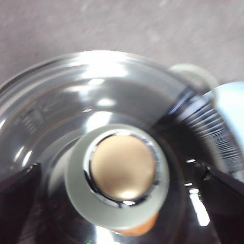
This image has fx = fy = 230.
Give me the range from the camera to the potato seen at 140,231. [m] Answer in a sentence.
As far as I can tell, the potato seen at 140,231 is 0.155 metres from the camera.
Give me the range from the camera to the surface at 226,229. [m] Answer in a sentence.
As far as I can tell, the surface at 226,229 is 0.104 metres from the camera.
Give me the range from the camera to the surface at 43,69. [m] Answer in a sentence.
As far as I can tell, the surface at 43,69 is 0.214 metres from the camera.
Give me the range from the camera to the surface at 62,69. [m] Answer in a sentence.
As far as I can tell, the surface at 62,69 is 0.218 metres from the camera.
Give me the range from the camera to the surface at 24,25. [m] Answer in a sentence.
As far as I can tell, the surface at 24,25 is 0.390 metres from the camera.
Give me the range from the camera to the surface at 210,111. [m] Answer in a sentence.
As far as I can tell, the surface at 210,111 is 0.226 metres from the camera.
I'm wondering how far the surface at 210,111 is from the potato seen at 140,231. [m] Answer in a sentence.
As the crow flies, the potato seen at 140,231 to the surface at 210,111 is 0.132 metres.
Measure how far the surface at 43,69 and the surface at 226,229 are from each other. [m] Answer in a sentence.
Going straight from the surface at 43,69 to the surface at 226,229 covers 0.188 metres.
